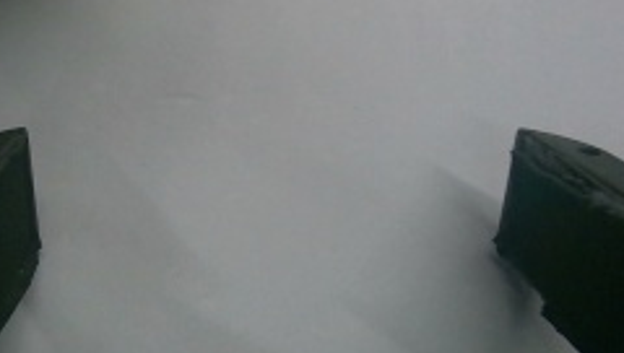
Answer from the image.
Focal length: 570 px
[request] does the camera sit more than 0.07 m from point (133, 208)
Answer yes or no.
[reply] yes
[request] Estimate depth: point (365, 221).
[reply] 10.8 cm
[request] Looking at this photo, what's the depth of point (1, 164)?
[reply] 7.1 cm
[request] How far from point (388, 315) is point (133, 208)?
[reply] 4.8 cm
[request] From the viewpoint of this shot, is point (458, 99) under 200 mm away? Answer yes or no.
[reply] yes
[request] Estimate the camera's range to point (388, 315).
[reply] 10.2 cm
